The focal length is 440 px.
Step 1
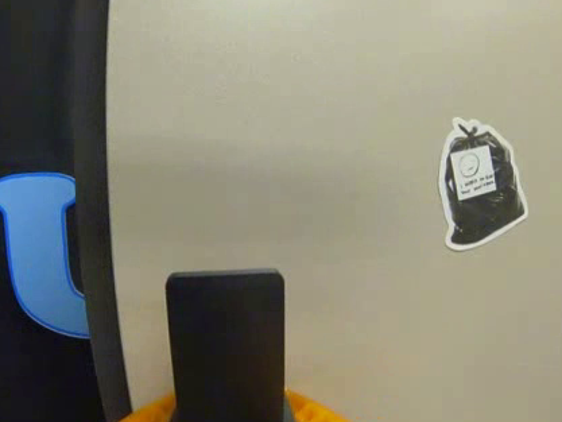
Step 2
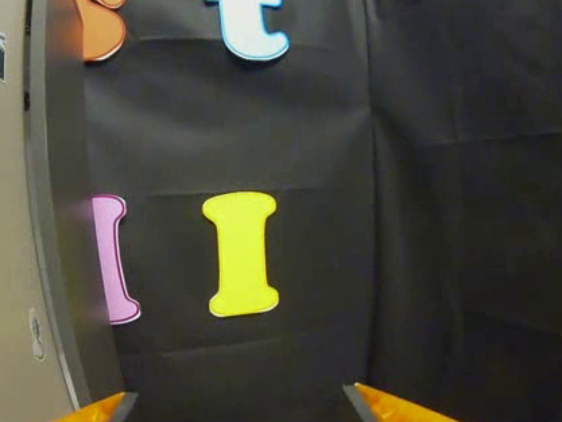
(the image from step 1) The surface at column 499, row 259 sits 169 mm from the camera.
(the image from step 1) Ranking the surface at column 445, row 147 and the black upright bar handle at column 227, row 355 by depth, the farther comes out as the surface at column 445, row 147.
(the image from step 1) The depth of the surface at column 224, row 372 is 116 mm.
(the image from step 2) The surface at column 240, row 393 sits 1003 mm from the camera.
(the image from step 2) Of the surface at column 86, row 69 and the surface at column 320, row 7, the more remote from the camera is the surface at column 320, row 7.
